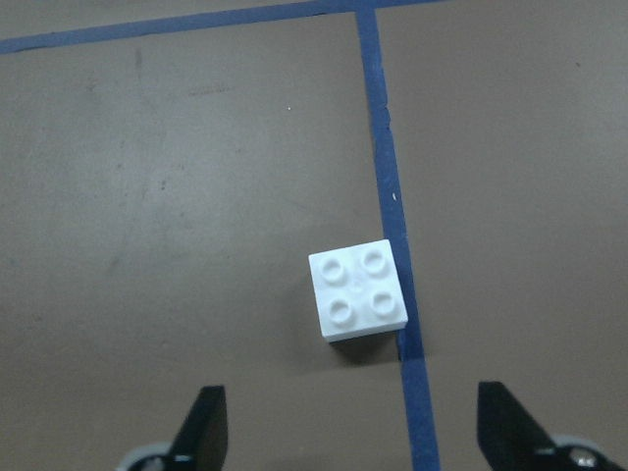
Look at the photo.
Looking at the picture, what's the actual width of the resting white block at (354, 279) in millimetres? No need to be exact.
31 millimetres
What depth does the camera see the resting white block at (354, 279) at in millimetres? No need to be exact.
170 millimetres
